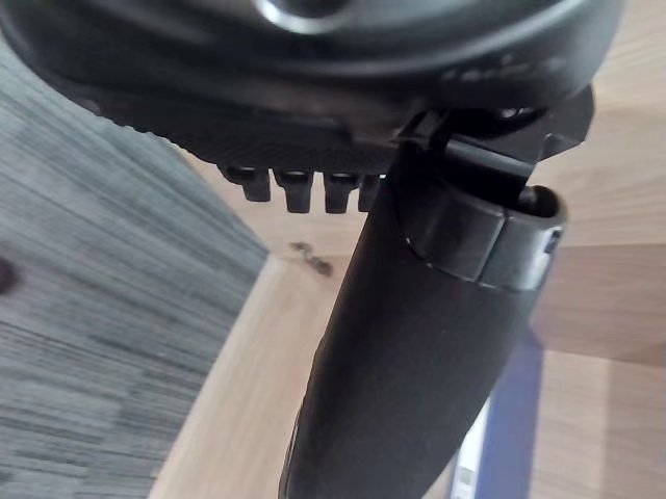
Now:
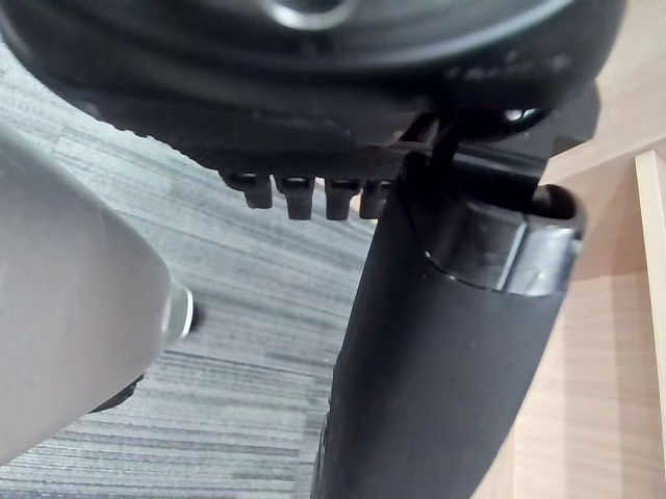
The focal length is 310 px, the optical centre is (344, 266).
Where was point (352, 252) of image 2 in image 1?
[225, 252]
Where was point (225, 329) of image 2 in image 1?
[45, 300]
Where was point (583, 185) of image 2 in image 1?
hidden
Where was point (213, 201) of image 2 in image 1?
[71, 159]
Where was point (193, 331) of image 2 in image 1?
[3, 294]
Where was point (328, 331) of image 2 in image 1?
[173, 325]
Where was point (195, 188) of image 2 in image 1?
[51, 140]
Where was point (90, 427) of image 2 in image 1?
out of view
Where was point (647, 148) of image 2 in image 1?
hidden
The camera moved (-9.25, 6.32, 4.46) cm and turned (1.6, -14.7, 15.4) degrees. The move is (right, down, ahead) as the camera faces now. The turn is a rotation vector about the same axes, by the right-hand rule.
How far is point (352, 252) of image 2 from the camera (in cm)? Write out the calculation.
Match in image 1: (225, 252)
Lens distortion: small
With the camera's turn undone = (225, 252) rotated by (-1.6, 14.7, -15.4) degrees = (311, 281)
Disparity in x = 311 - 352 = -41 px
Pixels from centre = 311 - 344 = -33 px
Depth = (focal length * move right - pixels from centre * move ahead) / disparity = (310 * (-9.25) - (-33) * 4.46) / (-41) = (-2867.5 - (-147.18)) / (-41) = -2720.32 / (-41) = 66.3 cm
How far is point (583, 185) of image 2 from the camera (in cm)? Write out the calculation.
Match in image 1: hidden, so can't triangulate
Depth ~ 40.2 cm
